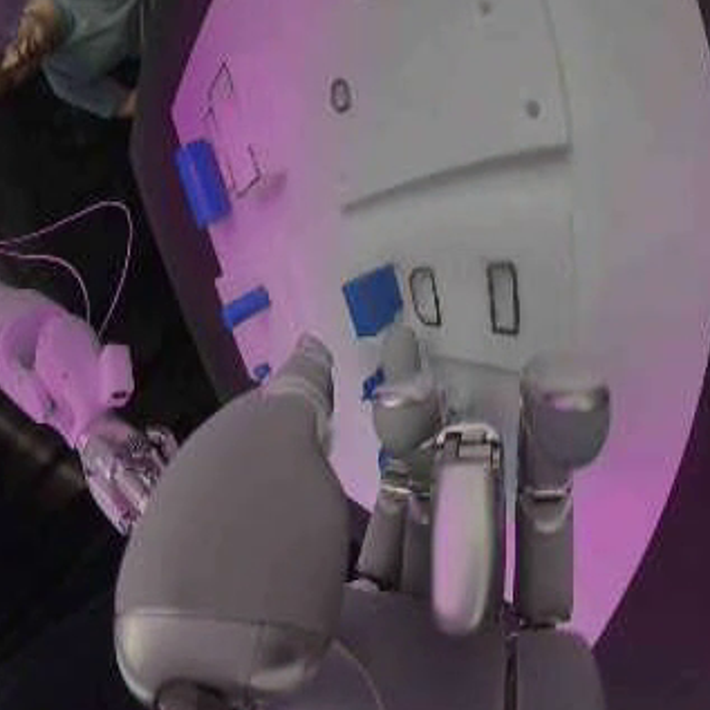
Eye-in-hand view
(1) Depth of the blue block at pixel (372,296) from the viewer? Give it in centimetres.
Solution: 13.3 centimetres
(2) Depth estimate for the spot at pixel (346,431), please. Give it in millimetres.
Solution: 250 millimetres
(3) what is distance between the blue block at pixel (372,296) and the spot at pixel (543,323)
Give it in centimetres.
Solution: 7.0 centimetres
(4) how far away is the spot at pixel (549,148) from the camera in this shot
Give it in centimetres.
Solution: 7.9 centimetres
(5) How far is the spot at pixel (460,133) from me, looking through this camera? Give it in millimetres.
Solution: 94 millimetres
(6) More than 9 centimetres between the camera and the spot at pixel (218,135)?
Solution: yes
